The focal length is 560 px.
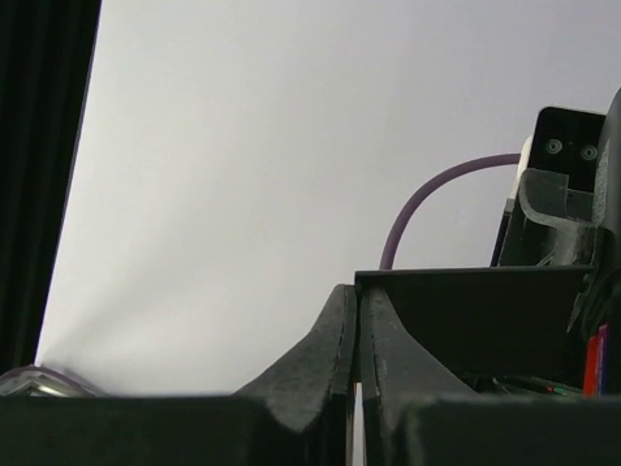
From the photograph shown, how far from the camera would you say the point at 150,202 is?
78.0 cm

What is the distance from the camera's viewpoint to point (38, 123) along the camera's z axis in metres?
2.451

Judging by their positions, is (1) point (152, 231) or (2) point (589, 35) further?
(1) point (152, 231)

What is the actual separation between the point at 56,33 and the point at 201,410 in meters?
2.636

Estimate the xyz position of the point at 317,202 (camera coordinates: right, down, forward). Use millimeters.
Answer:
(10, -38, 704)

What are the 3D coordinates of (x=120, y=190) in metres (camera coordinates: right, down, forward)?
(-0.255, -0.058, 0.790)

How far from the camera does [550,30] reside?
0.572 meters

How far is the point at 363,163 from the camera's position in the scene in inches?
26.47

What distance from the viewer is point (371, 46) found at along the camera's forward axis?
0.635 metres

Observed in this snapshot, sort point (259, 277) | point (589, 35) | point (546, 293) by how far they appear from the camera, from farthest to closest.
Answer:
1. point (259, 277)
2. point (589, 35)
3. point (546, 293)

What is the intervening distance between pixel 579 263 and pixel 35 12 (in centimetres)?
237.4

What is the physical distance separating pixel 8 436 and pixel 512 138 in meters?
0.637

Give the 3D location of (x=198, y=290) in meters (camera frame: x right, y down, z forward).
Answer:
(-0.151, 0.079, 0.790)

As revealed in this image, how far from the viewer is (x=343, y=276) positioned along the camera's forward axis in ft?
2.353

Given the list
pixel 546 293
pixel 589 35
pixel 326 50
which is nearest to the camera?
pixel 546 293

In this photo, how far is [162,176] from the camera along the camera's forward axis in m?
0.764

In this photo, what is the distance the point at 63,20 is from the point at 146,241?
1.903 metres

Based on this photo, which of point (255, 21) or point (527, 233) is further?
point (255, 21)

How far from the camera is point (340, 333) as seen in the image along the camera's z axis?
106 mm

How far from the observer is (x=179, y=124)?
2.418 feet

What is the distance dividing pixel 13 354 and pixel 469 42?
9.094 feet

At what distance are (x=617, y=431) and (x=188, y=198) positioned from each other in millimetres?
752

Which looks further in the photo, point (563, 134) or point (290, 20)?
point (290, 20)
